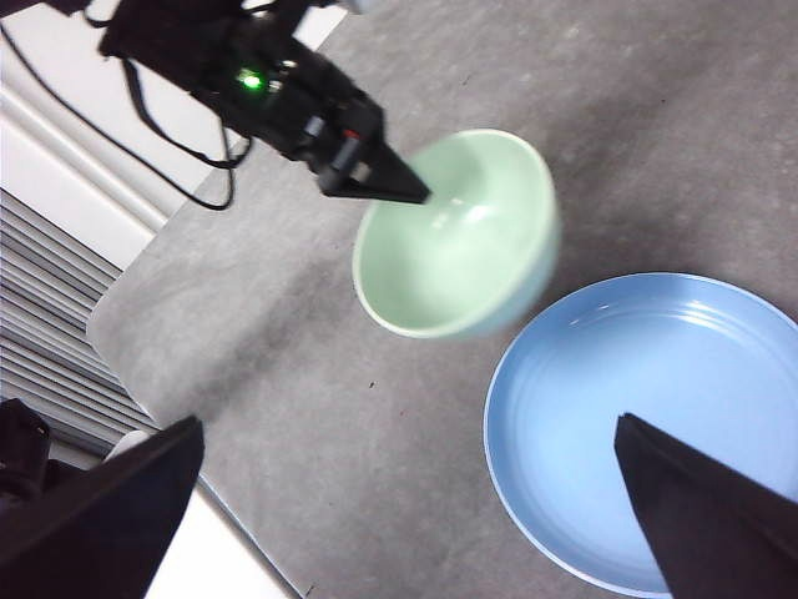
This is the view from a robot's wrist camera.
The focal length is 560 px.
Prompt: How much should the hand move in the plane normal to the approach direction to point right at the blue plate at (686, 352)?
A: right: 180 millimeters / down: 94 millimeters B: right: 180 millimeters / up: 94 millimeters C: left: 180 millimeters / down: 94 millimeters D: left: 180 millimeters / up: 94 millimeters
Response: A

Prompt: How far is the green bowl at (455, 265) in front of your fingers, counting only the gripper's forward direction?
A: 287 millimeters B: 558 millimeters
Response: A

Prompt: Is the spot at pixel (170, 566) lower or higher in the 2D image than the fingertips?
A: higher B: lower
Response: B

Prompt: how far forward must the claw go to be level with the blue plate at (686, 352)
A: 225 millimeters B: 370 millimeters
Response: A

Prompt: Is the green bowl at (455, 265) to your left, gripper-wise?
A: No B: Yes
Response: A

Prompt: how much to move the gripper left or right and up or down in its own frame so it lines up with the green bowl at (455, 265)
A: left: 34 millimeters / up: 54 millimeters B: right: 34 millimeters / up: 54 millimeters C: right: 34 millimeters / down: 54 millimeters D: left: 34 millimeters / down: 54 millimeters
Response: C

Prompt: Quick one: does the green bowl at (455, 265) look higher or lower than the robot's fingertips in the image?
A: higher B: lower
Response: A

